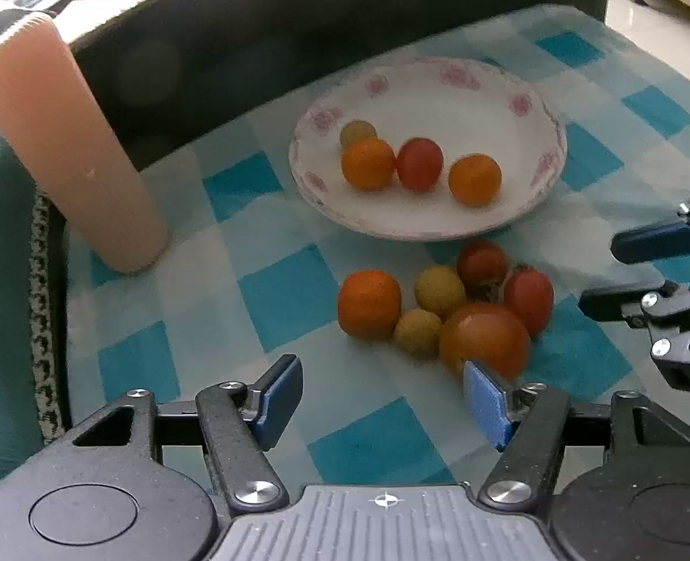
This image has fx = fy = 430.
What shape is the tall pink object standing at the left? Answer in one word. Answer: Cylindrical
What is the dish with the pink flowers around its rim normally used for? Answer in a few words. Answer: Serving or holding food
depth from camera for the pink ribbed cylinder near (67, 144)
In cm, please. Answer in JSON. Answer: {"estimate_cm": 19.2}
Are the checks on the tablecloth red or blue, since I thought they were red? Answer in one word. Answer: Blue
